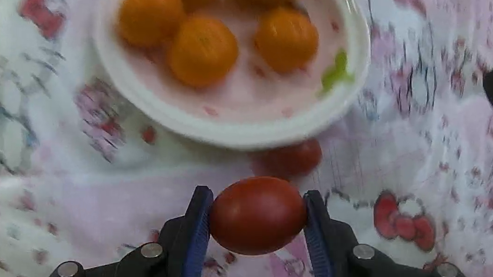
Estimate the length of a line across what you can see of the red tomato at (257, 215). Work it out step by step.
Physical size ~ 3.1 cm
Edge pixels: (253, 176), (262, 255)
Apparent size = sqrt((262 - 253)**2 + (255 - 176)**2) = 80 px
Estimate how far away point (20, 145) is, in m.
0.127
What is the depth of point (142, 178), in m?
0.159
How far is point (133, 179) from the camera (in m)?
0.157
